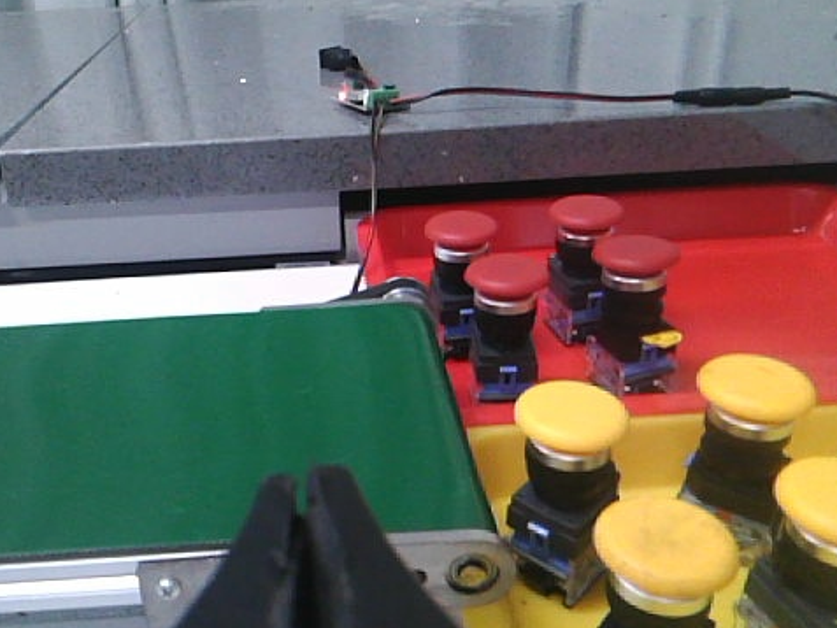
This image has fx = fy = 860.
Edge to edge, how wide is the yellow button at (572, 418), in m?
0.037 m wide.

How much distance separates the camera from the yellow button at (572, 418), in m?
Approximately 0.295 m.

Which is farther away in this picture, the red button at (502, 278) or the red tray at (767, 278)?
The red tray is more distant.

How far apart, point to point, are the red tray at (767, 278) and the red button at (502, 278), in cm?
Somewhere around 24.2 cm.

